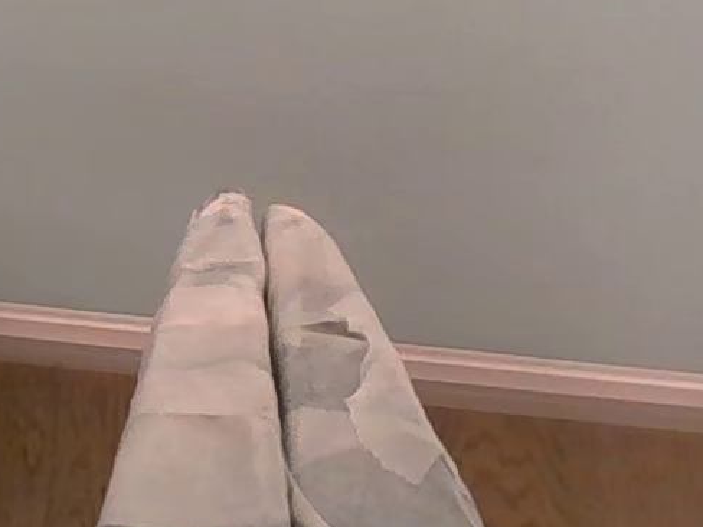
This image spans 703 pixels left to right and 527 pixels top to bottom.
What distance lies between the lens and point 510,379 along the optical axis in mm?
803

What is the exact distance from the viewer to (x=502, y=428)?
32.70 inches

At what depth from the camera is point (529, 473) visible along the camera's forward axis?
0.814 m

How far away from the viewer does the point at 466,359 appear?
76.9 cm

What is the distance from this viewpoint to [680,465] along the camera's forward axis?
2.789 ft
